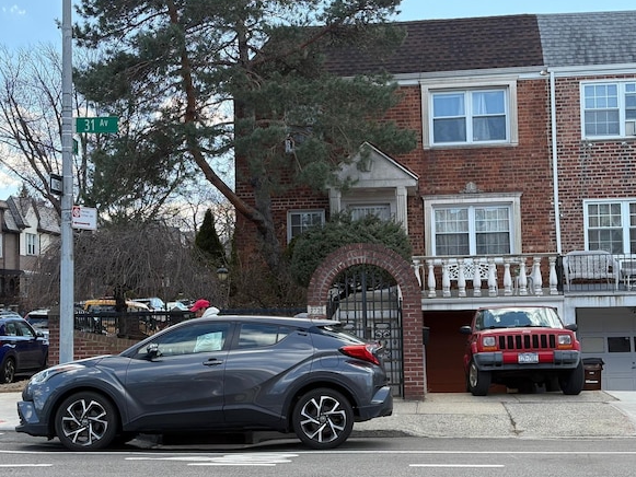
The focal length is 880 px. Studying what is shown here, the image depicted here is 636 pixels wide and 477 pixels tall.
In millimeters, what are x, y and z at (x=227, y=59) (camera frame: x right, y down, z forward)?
(-2181, -4296, 21163)

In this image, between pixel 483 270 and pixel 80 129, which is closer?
pixel 80 129

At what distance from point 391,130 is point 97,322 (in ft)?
27.9

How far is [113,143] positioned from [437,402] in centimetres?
1014

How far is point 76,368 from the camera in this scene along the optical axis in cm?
1016

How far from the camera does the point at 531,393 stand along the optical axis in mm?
15421

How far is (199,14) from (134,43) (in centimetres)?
201

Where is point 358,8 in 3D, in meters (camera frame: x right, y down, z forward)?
(0.96, -5.47, 20.97)

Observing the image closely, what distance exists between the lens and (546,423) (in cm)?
1206

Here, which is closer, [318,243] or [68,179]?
[68,179]

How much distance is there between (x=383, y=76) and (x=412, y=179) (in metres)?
2.64

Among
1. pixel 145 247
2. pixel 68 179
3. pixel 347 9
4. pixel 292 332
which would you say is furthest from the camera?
pixel 347 9

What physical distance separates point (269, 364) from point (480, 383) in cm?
559

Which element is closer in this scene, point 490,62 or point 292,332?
point 292,332

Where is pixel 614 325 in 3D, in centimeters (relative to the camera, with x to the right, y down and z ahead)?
(755, 222, 2243)

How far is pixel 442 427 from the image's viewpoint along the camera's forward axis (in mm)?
11849

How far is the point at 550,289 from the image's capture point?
20.6 m

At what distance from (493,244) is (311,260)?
227 inches

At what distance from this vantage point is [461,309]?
2055cm

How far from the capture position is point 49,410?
1010 cm

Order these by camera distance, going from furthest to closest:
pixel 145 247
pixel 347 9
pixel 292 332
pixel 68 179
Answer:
1. pixel 347 9
2. pixel 145 247
3. pixel 68 179
4. pixel 292 332

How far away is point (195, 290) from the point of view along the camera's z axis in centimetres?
1821

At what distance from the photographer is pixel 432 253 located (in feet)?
76.4
